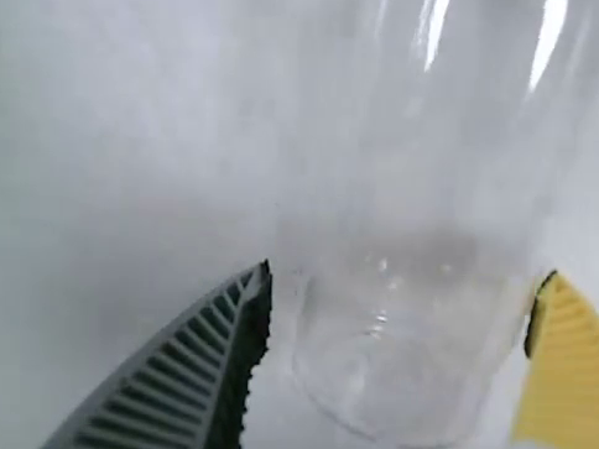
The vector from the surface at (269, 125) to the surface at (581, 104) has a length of 3.3 inches.
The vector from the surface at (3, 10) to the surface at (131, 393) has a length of 4.4 inches.
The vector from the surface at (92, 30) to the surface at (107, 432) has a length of 4.2 inches.
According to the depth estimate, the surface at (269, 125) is 6.0 inches from the camera.
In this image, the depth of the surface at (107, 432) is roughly 3.5 inches.
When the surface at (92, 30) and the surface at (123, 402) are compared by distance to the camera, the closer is the surface at (123, 402).
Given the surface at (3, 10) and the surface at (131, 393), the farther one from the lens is the surface at (3, 10).
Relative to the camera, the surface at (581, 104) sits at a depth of 5.7 inches.
